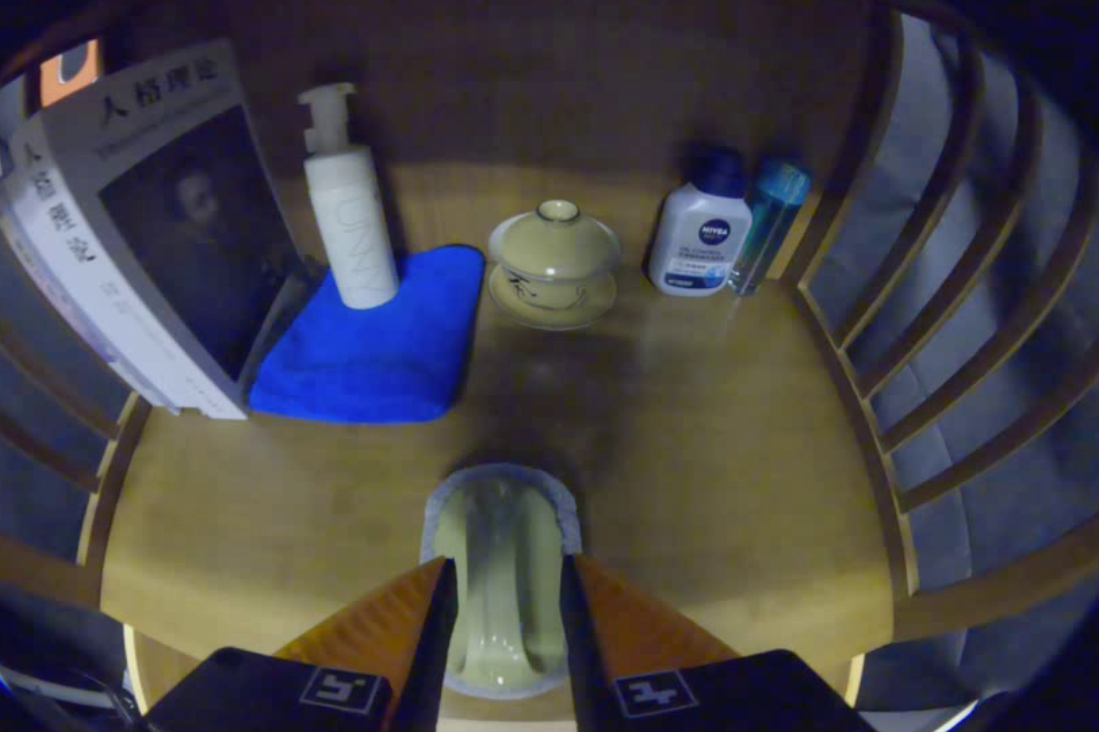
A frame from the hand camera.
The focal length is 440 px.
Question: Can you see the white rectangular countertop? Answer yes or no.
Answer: no

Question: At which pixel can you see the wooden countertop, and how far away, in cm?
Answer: column 713, row 439, 23.5 cm

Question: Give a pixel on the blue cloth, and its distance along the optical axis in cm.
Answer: column 382, row 344, 25.3 cm

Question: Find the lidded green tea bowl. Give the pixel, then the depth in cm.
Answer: column 554, row 252, 23.5 cm

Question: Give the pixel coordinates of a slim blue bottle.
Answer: column 769, row 222

